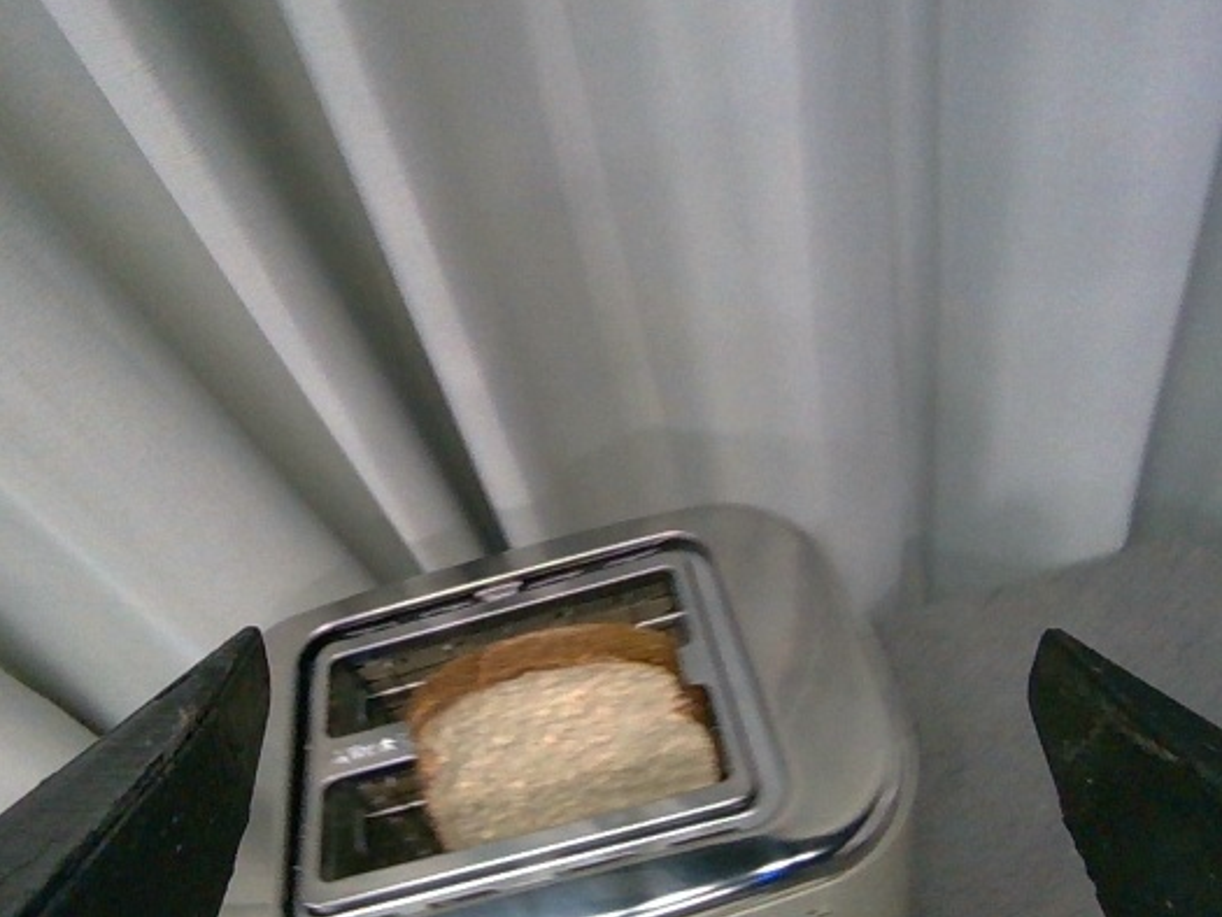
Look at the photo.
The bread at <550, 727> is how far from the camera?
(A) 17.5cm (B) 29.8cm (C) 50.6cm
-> (B) 29.8cm
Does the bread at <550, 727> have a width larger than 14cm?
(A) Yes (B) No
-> (B) No
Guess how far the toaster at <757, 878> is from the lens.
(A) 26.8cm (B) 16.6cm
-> (A) 26.8cm
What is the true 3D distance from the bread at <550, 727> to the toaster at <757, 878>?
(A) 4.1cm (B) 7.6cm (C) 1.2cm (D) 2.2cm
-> (B) 7.6cm
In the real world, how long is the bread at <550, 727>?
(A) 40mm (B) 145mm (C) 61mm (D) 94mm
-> (D) 94mm
